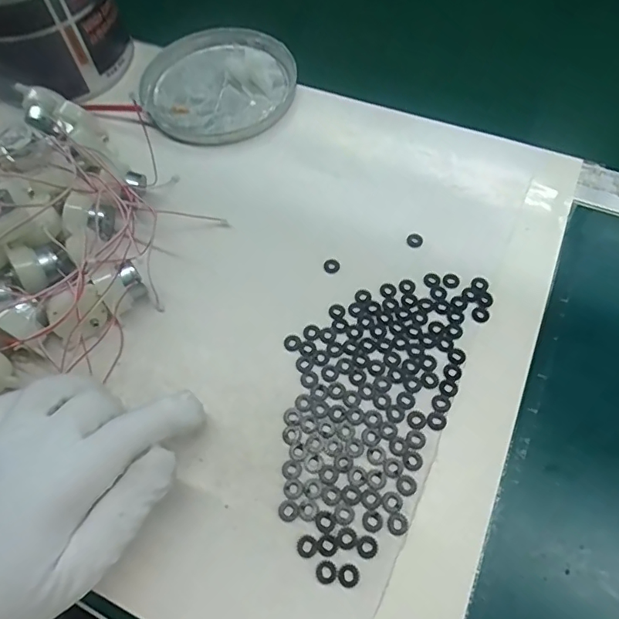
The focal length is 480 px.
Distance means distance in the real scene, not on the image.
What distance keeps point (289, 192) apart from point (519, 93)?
2.586 ft

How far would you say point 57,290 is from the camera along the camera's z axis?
0.286 meters

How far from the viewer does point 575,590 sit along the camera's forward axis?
22.9 cm

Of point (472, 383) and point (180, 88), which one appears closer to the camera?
point (472, 383)

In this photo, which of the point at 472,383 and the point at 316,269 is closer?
the point at 472,383

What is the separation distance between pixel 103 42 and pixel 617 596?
514 mm

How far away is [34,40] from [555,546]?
468 millimetres

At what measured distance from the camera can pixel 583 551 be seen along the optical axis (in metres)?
0.238

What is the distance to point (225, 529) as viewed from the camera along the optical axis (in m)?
0.246

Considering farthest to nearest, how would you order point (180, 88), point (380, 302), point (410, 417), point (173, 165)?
point (180, 88)
point (173, 165)
point (380, 302)
point (410, 417)

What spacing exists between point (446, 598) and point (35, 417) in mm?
218

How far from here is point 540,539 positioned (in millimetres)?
240

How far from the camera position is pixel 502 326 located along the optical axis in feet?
0.970

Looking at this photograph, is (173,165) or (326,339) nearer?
(326,339)

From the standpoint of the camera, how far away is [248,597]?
0.233 meters

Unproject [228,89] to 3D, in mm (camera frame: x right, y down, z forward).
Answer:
(-69, -188, 411)

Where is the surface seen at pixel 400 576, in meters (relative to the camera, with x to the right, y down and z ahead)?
(0.045, 0.131, 0.235)

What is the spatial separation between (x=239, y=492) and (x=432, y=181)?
248mm

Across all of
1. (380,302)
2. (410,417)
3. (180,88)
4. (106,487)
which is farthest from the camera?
(180,88)

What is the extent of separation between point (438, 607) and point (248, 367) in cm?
16.0

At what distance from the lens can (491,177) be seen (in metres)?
0.352

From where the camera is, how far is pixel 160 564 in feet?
0.782

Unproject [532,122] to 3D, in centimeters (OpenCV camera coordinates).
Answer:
(43.4, -36.4, 93.1)
